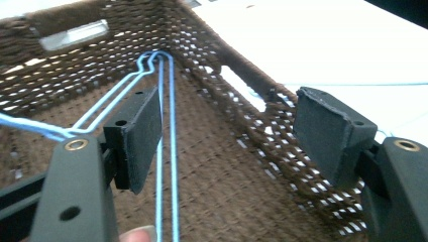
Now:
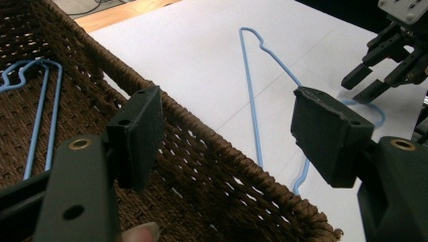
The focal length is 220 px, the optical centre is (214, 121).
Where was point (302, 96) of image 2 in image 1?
on the gripper
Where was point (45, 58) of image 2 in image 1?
[161, 50]
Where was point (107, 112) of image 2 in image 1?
[216, 101]
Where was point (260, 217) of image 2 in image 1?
hidden
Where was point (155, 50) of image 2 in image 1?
[244, 49]
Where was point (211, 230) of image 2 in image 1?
[300, 210]
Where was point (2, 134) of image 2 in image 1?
hidden
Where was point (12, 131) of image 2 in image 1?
hidden
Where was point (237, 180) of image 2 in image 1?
hidden
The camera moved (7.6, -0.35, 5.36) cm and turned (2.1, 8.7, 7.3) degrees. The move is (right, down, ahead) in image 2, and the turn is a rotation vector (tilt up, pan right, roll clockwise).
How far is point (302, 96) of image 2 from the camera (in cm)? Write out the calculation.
Match in image 1: it moves with the camera, so can't triangulate
Depth ≈ 10.5 cm
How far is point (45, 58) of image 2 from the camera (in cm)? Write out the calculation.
Match in image 1: (161, 50)
Lens distortion: small
Corrected for the turn = (161, 50) rotated by (-2.1, -8.7, -7.3) degrees = (116, 65)
Parallax in x = 116 - 45 = 71 px
Pixels from centre = 116 - 214 = -98 px
Depth = (focal length * move right - pixels from centre * move ahead) / parallax = (220 * 7.6 - (-98) * 5.36) / 71 = (1672 - (-525.28)) / 71 = 2197.28 / 71 = 30.9 cm
